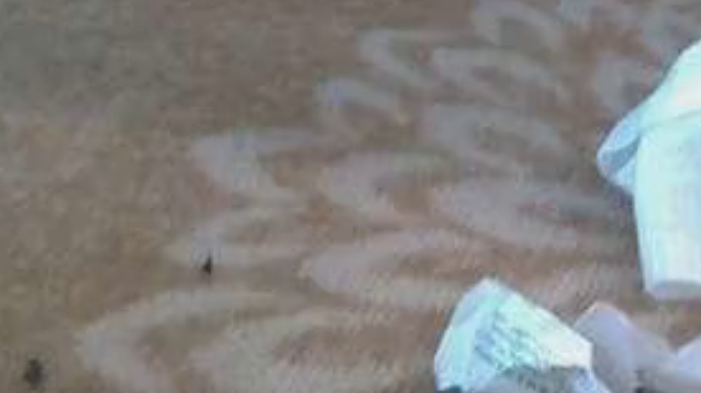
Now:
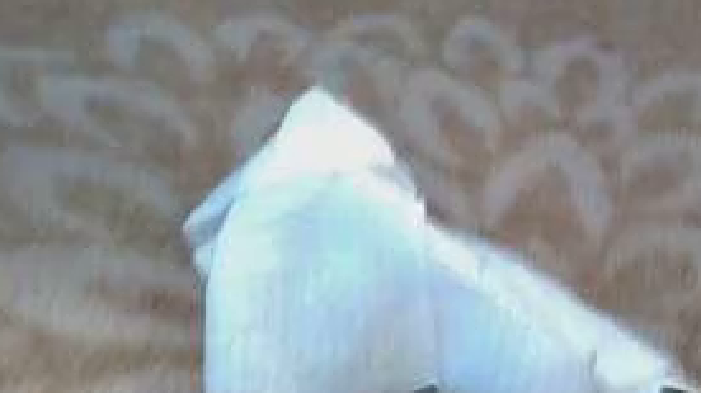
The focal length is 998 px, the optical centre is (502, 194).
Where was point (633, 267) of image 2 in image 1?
out of view
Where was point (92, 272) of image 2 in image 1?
[520, 197]
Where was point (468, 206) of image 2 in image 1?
out of view
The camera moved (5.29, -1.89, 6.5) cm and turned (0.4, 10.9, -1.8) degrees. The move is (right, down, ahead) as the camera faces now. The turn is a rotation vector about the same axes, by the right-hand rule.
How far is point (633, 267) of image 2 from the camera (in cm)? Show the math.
In image 1: out of view, so can't triangulate
Estimated depth ≈ 31.1 cm
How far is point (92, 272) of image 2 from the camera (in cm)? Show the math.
In image 1: (520, 197)
Lens distortion: small
With the camera's turn undone = (520, 197) rotated by (-0.4, -10.9, 1.8) degrees = (328, 202)
Shift in x = 328 - 92 = 236 px
Pixels from centre = 328 - 502 = -174 px
Depth = (focal length · move right - pixels from centre · move ahead) / shift = (998 · 5.29 - (-174) · 6.5) / 236 = (5279.42 - (-1131)) / 236 = 6410.42 / 236 = 27.2 cm
